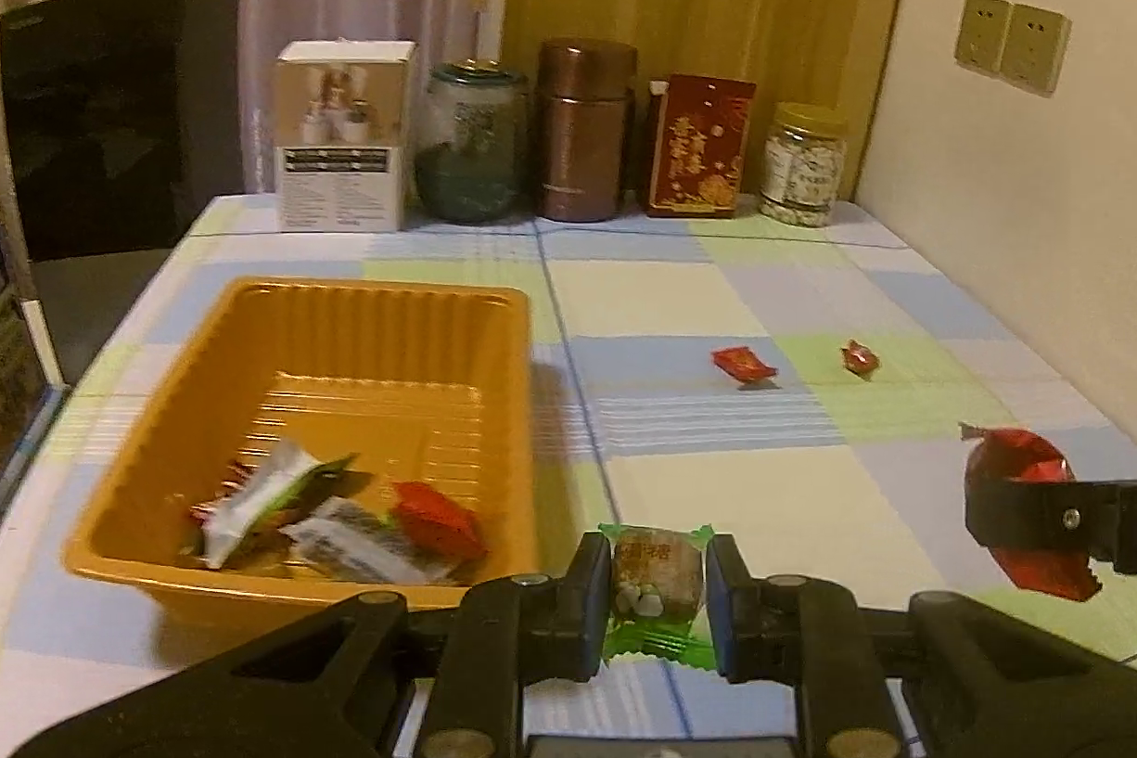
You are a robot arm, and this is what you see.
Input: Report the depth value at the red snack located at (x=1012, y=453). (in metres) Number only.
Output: 0.184
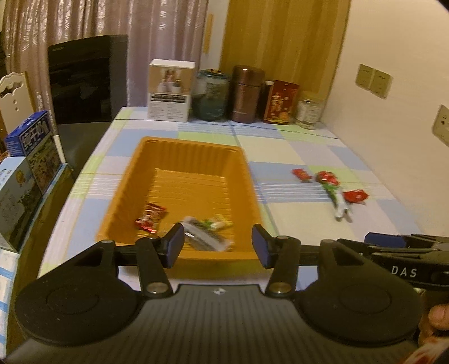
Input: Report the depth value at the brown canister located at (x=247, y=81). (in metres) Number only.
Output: 0.640
